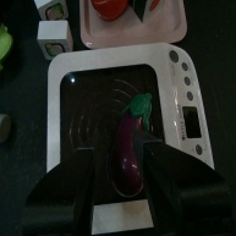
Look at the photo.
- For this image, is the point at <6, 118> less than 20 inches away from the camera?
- Yes
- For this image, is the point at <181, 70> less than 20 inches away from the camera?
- Yes
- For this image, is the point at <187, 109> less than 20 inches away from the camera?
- Yes
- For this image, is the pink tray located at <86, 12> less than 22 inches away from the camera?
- Yes
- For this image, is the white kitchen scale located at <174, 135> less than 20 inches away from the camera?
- Yes
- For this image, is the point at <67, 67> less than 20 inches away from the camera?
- Yes
